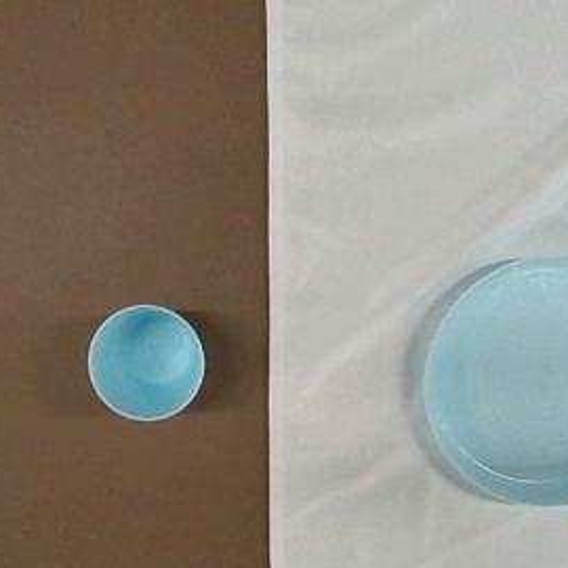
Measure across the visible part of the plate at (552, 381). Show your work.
Actual span ≈ 18.2 cm
Opposite edges: (551, 257), (551, 503)
Apparent span = 503 − 257 = 246 px
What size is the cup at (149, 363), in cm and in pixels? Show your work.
Actual span ≈ 8.3 cm
Opposite edges: (89, 363), (205, 363)
Apparent span = 205 − 89 = 116 px
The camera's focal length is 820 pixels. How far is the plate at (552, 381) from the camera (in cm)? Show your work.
Depth = focal length × actual span ÷ apparent span = 820 × 18.2 ÷ 246 = 60.7 cm
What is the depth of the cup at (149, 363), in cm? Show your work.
Depth = focal length × actual span ÷ apparent span = 820 × 8.3 ÷ 116 = 58.7 cm
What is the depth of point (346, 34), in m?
0.58
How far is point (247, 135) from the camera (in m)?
0.59
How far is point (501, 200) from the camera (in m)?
0.59
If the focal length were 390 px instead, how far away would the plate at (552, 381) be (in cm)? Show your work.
Depth = focal length × actual span ÷ apparent span = 390 × 18.2 ÷ 246 = 28.9 cm
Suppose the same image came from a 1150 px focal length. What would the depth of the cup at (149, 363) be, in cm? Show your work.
Depth = focal length × actual span ÷ apparent span = 1150 × 8.3 ÷ 116 = 82.3 cm
